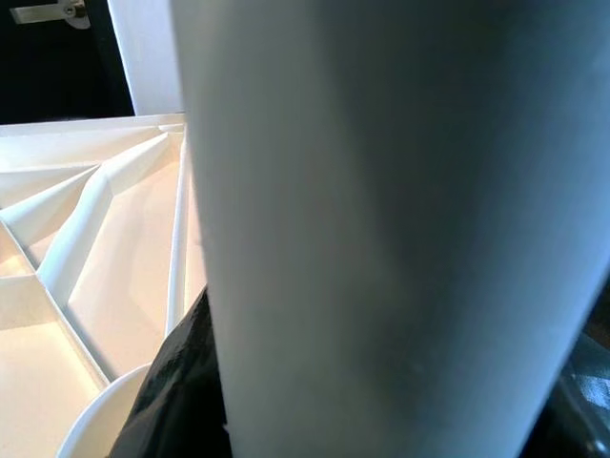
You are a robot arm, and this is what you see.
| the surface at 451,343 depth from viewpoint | 54 millimetres |
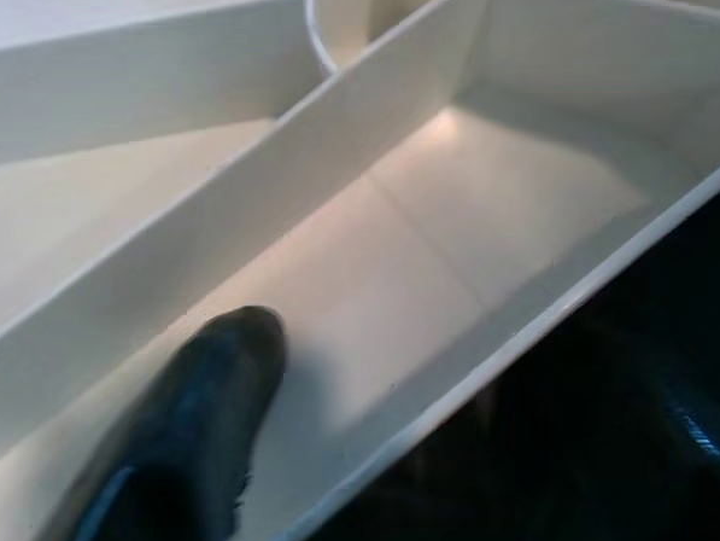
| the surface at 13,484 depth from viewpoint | 110 millimetres |
